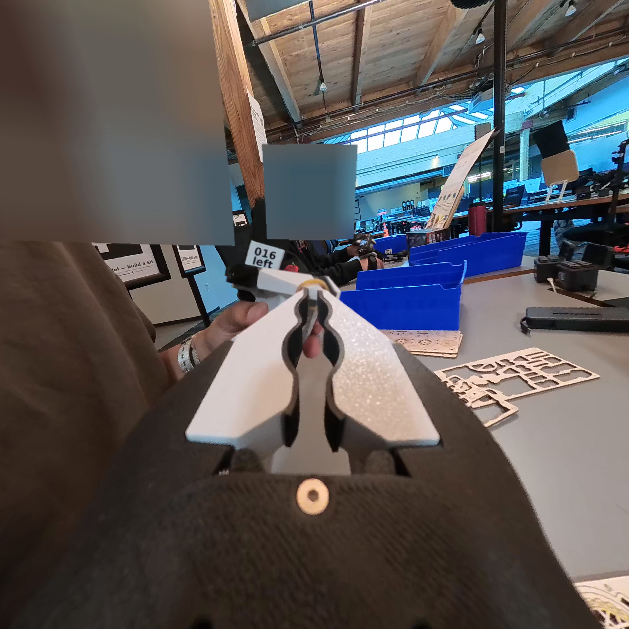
estimated depth of point (551, 227)	261.2 cm
point (480, 67) depth	482.7 cm
distance camera to point (275, 616)	3.7 cm
how much farther point (12, 533) is than point (457, 417)	6.8 cm
distance camera to point (205, 442)	6.3 cm
point (479, 163) depth (from camera)	459.4 cm
est. distance point (12, 533) to point (275, 616)	19.5 cm
